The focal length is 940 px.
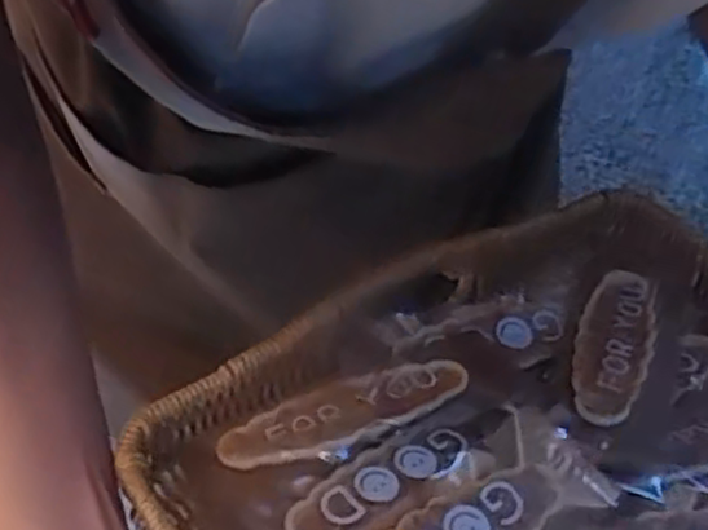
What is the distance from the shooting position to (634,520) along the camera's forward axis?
0.365 meters

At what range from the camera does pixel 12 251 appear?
34.7 cm

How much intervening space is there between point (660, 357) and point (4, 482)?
273mm

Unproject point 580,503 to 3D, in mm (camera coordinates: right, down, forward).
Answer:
(87, 92, 361)

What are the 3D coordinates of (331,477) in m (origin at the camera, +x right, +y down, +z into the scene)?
(-0.008, 0.082, 0.361)

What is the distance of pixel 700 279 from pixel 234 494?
0.860 ft

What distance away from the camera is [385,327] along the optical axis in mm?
441

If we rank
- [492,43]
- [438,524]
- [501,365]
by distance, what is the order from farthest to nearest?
[501,365] → [438,524] → [492,43]

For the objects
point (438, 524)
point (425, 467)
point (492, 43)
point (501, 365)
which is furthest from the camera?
point (501, 365)

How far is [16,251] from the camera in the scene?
13.70 inches

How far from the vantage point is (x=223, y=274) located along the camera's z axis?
52.6 centimetres

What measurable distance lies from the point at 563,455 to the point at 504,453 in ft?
0.079

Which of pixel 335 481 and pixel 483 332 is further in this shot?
pixel 483 332

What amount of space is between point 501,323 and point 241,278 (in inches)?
6.64

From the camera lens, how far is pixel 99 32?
0.318m

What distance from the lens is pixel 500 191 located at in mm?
565

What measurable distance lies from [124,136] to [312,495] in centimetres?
20.4

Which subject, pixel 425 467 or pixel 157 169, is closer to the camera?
pixel 425 467

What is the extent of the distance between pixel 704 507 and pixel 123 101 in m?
0.318

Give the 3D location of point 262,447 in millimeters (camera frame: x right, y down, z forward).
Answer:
(-36, 72, 369)

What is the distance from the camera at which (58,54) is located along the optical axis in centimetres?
46.4

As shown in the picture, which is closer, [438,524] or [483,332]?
[438,524]

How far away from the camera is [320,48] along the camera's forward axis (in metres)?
0.286
